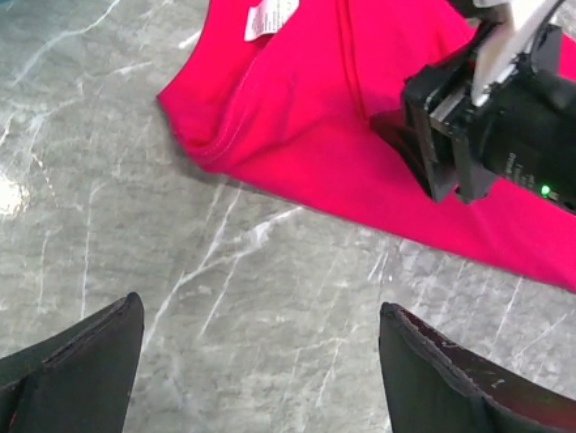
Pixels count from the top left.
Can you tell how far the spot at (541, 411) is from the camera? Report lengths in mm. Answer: 72mm
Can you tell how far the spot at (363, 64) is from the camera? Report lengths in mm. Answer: 398mm
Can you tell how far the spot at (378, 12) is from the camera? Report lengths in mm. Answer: 411mm
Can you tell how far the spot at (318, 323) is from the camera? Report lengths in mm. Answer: 367mm
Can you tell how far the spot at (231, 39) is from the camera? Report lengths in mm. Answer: 348mm
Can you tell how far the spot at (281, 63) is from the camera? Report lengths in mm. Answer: 331mm
